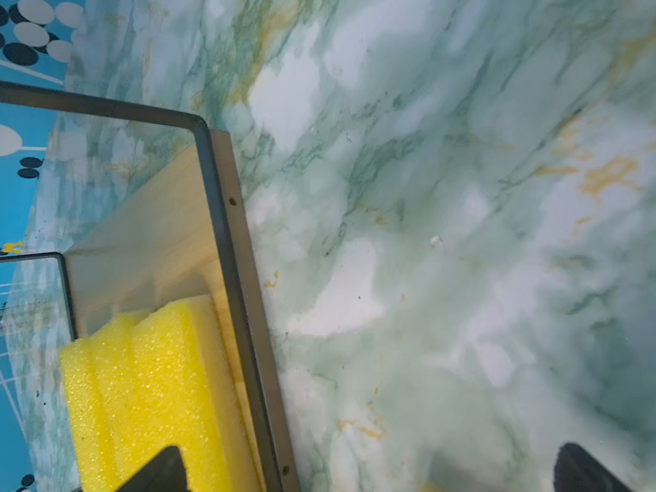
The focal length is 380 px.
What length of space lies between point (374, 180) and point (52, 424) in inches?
24.10

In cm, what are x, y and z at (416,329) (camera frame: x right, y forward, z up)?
(3.3, 13.6, -2.9)

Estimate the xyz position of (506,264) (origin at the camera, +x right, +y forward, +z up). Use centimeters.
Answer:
(5.5, 11.1, -0.5)

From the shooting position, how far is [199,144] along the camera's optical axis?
20.1 cm

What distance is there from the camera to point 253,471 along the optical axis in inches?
7.64

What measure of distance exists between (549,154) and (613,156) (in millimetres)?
16

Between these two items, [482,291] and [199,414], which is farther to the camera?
[199,414]

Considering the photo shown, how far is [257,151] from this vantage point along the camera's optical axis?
0.628 feet

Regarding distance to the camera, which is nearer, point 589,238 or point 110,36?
point 589,238

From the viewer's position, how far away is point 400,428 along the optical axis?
0.144 metres

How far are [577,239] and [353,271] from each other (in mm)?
82

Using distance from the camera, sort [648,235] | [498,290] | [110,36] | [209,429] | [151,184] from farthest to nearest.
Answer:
[110,36] > [151,184] > [209,429] > [498,290] > [648,235]

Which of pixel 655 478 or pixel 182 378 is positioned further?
pixel 182 378

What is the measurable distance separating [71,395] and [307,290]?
0.269m

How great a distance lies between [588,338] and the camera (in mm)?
97

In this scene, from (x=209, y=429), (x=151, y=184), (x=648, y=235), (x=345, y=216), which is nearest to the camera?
(x=648, y=235)

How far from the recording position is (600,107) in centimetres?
9.2

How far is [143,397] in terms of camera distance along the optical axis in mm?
233

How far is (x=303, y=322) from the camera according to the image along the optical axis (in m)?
0.179

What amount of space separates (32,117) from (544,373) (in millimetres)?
558

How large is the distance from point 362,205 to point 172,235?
13.8 centimetres

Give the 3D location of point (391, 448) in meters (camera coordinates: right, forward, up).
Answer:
(0.026, 0.149, -0.075)

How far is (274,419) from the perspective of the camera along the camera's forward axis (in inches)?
7.50
